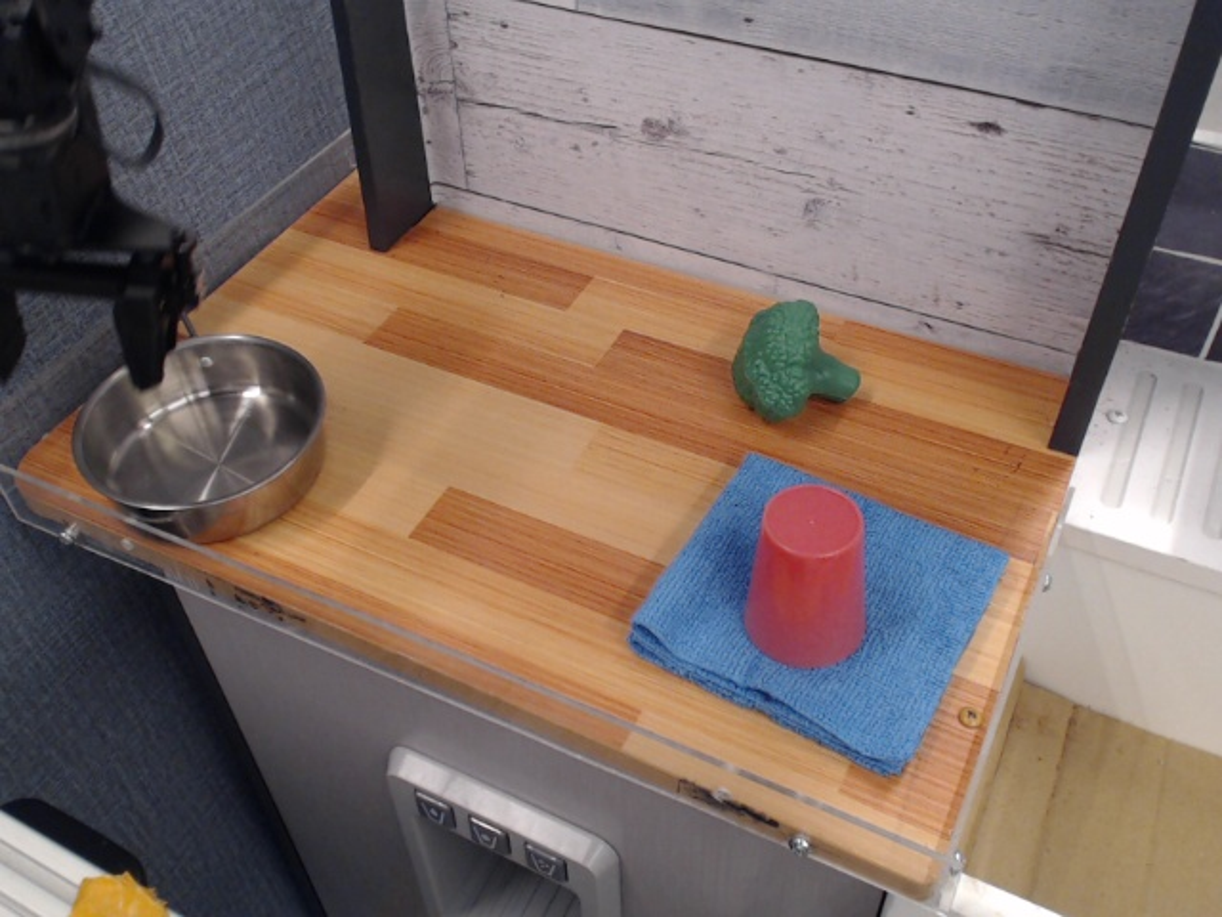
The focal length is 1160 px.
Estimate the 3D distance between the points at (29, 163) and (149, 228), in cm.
4.5
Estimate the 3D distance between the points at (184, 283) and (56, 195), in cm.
5.1
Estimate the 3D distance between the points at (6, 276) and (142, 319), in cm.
4.9
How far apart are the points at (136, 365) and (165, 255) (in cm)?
4.3
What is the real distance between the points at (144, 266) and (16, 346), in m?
0.08
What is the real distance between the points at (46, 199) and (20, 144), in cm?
2.5
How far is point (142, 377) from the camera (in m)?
0.43
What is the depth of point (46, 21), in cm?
34.0
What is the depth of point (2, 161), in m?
0.37
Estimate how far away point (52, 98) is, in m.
0.37
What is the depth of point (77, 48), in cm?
36.6
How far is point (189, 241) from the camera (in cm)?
40.2
